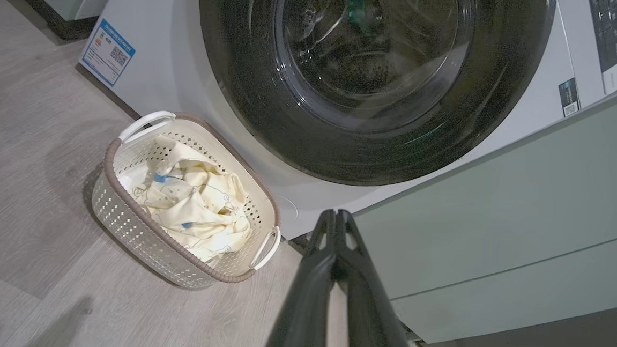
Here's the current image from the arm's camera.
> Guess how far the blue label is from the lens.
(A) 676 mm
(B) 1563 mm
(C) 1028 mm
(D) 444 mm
D
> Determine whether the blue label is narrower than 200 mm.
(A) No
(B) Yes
B
